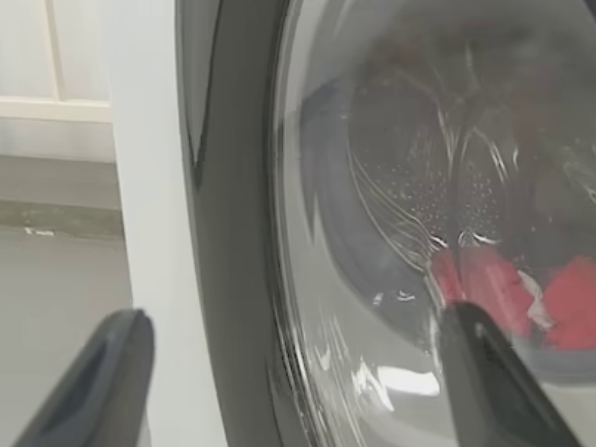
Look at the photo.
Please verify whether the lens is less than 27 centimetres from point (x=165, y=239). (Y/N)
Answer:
N
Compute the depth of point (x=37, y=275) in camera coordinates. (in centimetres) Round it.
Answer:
Estimated at 141 centimetres.
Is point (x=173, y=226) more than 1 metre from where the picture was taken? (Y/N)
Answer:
N
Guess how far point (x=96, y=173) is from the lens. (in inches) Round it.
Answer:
66 inches from the camera.
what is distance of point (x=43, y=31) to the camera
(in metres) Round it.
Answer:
Somewhere near 1.54 metres.
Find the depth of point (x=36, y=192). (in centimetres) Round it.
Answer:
Its depth is about 162 centimetres.
